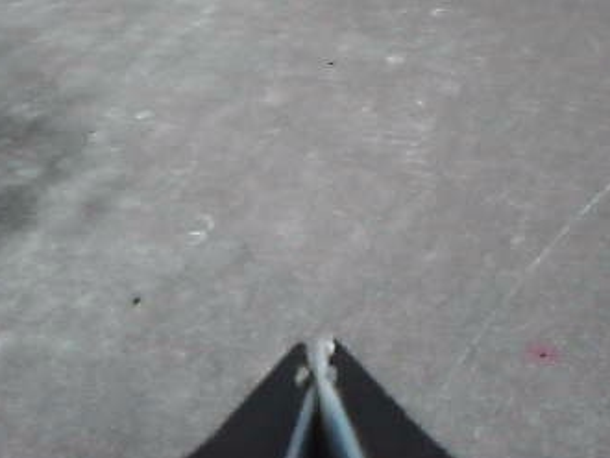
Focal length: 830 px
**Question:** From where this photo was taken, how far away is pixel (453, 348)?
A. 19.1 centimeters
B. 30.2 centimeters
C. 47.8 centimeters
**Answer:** B. 30.2 centimeters

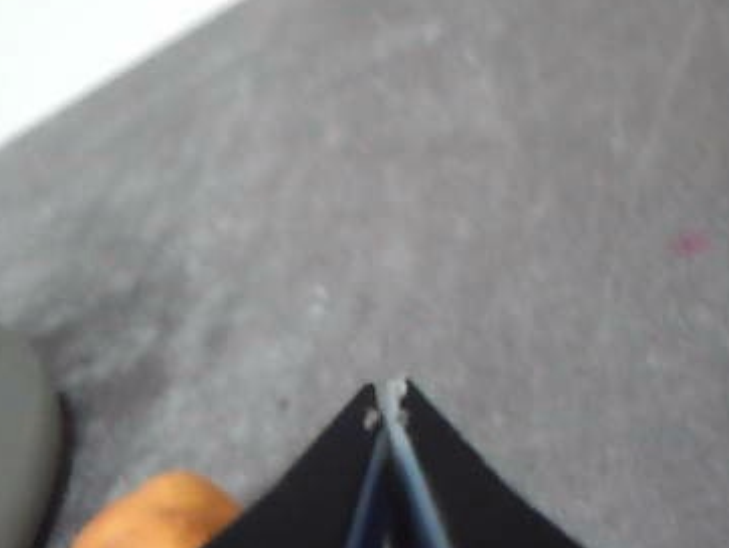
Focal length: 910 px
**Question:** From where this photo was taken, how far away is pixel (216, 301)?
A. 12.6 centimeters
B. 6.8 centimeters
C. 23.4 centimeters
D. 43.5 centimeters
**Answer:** D. 43.5 centimeters

